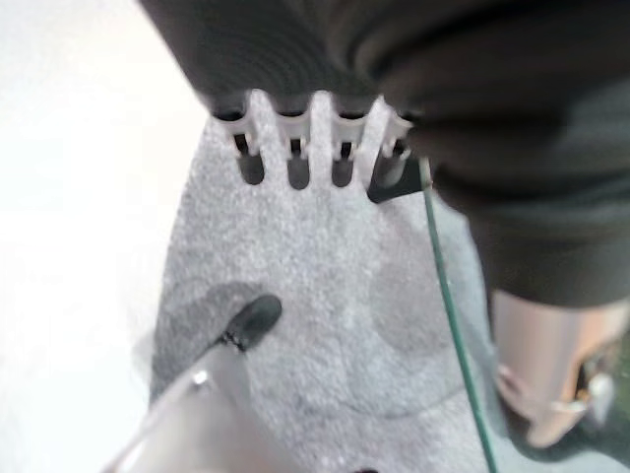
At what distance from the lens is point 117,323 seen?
56.1 cm

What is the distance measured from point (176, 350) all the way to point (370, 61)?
626mm

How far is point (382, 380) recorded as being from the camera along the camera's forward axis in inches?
25.28

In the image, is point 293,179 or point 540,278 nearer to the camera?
point 540,278

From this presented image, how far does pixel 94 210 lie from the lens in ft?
1.921

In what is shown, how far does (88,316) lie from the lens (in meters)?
0.552

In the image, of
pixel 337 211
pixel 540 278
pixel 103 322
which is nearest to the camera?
pixel 540 278

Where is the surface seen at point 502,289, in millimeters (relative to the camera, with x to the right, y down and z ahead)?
(36, 7, 62)

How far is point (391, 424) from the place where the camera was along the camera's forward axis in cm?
62.6

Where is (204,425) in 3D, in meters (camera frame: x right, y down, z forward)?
(-0.082, 0.117, 0.210)

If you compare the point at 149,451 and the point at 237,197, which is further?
the point at 237,197

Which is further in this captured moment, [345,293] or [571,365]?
[345,293]

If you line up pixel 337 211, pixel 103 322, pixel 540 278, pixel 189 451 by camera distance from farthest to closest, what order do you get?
1. pixel 337 211
2. pixel 103 322
3. pixel 189 451
4. pixel 540 278

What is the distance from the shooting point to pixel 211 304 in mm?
598

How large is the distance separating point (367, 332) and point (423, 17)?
0.657 m

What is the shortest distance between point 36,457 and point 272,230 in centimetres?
56.1

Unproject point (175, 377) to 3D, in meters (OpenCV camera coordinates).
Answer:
(-0.270, 0.226, 0.558)

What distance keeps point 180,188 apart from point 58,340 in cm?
34.7

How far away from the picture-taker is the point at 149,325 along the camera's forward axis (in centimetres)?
57.0

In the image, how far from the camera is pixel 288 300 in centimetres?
63.4

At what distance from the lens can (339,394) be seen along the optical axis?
61.6 cm

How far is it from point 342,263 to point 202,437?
0.507 meters

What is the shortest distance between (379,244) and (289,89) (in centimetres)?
65.1
